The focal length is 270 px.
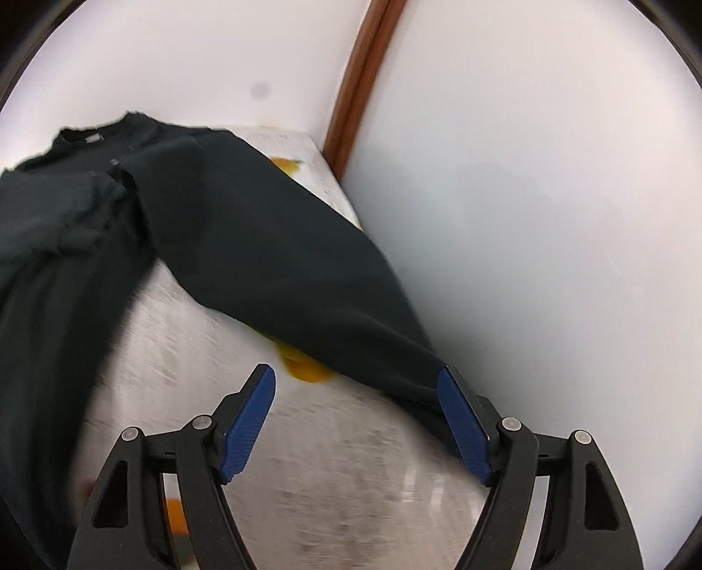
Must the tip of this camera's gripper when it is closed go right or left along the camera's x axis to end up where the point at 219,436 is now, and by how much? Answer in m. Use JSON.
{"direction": "left", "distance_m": 0.041}

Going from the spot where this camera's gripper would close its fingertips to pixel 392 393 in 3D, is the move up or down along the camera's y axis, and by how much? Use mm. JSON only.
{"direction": "down", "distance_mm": 32}

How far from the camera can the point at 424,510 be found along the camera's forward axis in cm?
12.5

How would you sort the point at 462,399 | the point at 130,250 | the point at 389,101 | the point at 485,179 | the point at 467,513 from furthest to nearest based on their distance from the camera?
the point at 389,101
the point at 485,179
the point at 130,250
the point at 467,513
the point at 462,399

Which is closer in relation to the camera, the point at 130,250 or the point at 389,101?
the point at 130,250

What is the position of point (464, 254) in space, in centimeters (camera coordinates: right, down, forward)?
(12.2, -4.5, 29.5)

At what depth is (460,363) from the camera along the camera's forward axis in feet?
0.995

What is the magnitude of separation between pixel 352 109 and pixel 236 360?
1.456 ft

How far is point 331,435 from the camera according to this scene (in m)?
0.149

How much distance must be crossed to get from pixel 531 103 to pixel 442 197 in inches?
6.62

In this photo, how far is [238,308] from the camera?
17.8 cm

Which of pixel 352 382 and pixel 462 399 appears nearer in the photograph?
pixel 462 399

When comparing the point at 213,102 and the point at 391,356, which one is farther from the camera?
the point at 213,102

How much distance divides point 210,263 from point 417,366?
0.174m

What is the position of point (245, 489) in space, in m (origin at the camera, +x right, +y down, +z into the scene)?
(-0.062, 0.107, 0.110)

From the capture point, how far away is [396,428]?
0.537 ft

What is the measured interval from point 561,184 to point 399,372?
0.727 feet

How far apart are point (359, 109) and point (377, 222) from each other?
0.212 m

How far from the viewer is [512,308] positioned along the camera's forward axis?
24.6 centimetres

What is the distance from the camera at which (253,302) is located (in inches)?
7.02

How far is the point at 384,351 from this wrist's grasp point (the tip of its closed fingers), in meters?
0.052

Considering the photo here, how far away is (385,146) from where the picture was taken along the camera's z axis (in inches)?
15.02

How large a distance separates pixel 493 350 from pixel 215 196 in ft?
1.059

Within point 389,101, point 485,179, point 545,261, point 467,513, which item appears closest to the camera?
point 467,513

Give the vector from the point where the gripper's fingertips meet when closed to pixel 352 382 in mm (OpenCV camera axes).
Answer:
(-5, 25, 49)

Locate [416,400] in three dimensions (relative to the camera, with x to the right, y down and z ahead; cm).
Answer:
(3.9, 7.3, 17.1)

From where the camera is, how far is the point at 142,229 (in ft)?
0.589
